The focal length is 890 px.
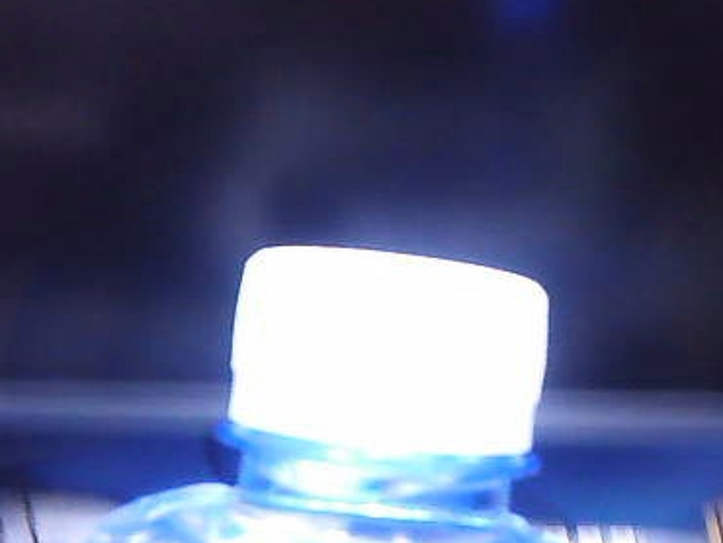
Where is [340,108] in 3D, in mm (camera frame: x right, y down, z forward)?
(-8, -64, 361)

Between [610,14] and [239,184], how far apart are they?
16.3cm

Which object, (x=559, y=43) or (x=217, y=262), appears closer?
(x=559, y=43)

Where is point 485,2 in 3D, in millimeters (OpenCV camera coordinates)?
(46, -98, 333)

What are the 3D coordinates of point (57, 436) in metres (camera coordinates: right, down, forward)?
(-0.220, 0.121, 0.661)

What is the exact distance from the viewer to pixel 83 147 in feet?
1.27

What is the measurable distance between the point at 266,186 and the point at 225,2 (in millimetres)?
73

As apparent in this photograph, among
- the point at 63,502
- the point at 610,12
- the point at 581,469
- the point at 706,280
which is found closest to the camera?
the point at 610,12

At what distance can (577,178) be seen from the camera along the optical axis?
1.170ft

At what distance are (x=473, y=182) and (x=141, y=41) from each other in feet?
0.46

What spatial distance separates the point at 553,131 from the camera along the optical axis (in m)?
0.35

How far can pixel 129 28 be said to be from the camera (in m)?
0.36

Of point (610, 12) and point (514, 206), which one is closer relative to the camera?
point (610, 12)

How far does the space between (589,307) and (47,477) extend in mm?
470

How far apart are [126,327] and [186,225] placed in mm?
66

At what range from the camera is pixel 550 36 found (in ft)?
1.09

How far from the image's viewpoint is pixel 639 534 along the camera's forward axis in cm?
58.4

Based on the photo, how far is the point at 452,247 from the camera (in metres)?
0.38

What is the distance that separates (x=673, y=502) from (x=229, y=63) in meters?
0.41

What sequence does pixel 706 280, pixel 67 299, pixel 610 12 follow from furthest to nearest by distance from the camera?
pixel 67 299 > pixel 706 280 > pixel 610 12

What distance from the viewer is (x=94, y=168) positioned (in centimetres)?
39.3

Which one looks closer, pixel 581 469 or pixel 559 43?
pixel 559 43

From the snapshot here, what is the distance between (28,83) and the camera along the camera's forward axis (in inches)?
14.92
